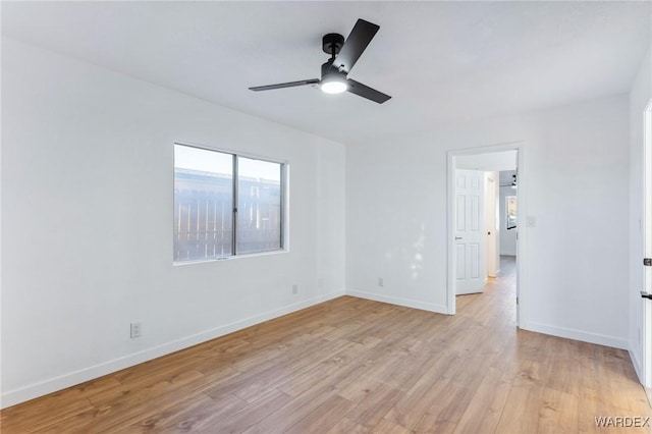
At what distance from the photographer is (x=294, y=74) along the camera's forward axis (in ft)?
8.63

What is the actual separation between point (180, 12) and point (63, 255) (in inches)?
78.6

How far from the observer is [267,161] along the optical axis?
4043mm

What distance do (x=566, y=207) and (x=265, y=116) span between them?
360 centimetres

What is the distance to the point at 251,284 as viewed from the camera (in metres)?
3.71

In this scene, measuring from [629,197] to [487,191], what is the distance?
11.9ft

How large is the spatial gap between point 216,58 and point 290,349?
2691mm

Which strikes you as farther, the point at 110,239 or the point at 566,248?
the point at 566,248

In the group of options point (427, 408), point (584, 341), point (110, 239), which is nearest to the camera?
point (427, 408)

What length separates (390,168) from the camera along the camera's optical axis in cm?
471

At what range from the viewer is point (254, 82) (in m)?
2.77

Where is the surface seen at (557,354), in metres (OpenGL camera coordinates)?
(2.23, -1.32, -2.93)

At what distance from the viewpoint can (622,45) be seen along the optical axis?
2154 mm

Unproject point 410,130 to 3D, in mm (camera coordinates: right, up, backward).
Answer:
(1206, 1235, -4367)

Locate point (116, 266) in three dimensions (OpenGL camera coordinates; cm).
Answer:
(-181, -43, -264)

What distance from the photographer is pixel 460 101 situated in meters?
3.21

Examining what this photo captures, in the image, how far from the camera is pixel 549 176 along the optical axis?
343 centimetres

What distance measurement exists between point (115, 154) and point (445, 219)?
3.84 m

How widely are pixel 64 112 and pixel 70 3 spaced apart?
0.92 m

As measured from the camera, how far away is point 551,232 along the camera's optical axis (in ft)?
11.2

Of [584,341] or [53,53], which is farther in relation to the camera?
[584,341]

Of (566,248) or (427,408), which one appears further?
(566,248)

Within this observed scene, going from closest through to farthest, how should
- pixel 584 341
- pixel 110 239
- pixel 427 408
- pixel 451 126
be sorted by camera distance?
pixel 427 408 → pixel 110 239 → pixel 584 341 → pixel 451 126
